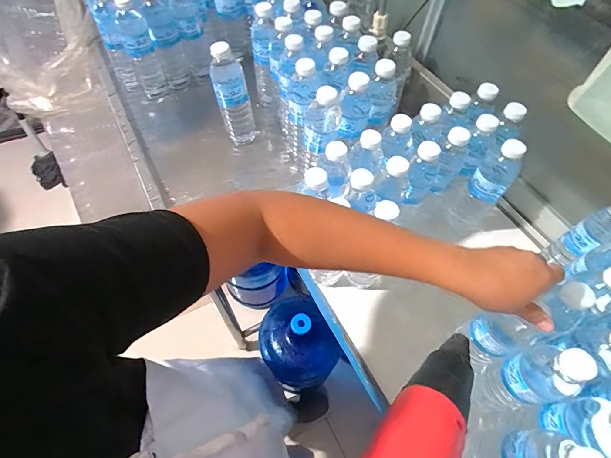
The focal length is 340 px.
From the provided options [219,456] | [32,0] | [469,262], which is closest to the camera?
[219,456]

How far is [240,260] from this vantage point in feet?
1.04

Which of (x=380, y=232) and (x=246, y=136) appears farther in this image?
(x=246, y=136)

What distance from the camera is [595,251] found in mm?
497

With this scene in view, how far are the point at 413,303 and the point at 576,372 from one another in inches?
9.95

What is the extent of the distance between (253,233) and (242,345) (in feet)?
3.48

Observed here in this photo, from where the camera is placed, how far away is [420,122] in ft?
1.91

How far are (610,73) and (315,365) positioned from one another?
87.8 cm

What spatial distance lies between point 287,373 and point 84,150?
924 millimetres

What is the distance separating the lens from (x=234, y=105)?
65.8cm

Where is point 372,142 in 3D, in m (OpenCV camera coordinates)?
(0.103, -0.134, 0.532)

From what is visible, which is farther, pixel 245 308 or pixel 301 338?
pixel 245 308

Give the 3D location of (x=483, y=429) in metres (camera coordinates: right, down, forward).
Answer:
(0.256, 0.289, 0.498)

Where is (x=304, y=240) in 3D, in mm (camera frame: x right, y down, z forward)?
(-1, 11, 327)

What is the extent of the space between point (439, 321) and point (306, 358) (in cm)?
48.1

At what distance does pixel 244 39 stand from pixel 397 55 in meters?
0.42

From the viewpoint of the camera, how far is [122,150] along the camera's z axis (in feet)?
3.64

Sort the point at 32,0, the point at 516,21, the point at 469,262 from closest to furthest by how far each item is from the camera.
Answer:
the point at 469,262
the point at 516,21
the point at 32,0

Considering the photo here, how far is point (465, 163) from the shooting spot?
584mm

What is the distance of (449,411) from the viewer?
0.32 meters

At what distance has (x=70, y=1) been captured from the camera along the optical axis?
35.23 inches

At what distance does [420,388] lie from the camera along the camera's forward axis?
338 mm
